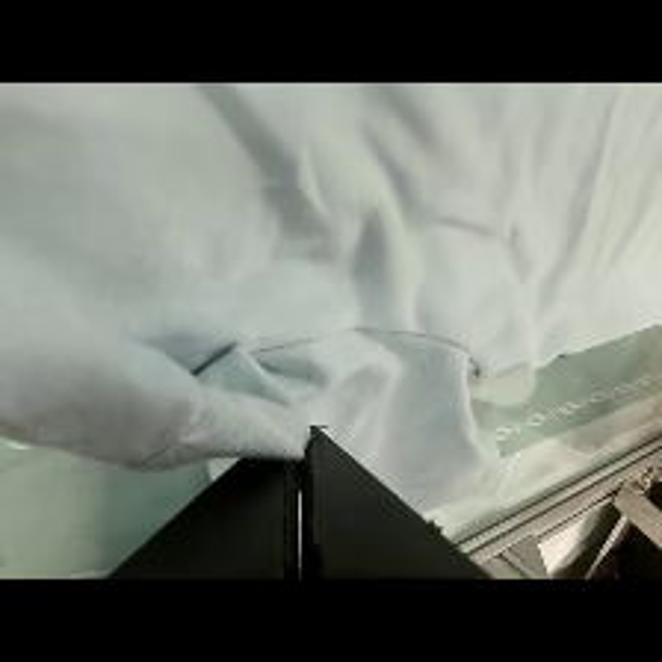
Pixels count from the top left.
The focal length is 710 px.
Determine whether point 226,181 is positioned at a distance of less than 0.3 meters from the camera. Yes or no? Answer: yes
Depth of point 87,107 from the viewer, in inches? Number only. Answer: 5.2
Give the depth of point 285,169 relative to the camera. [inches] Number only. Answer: 6.7
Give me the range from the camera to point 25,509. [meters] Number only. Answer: 0.174
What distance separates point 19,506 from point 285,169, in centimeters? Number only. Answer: 10.4
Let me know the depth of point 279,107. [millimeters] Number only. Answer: 160
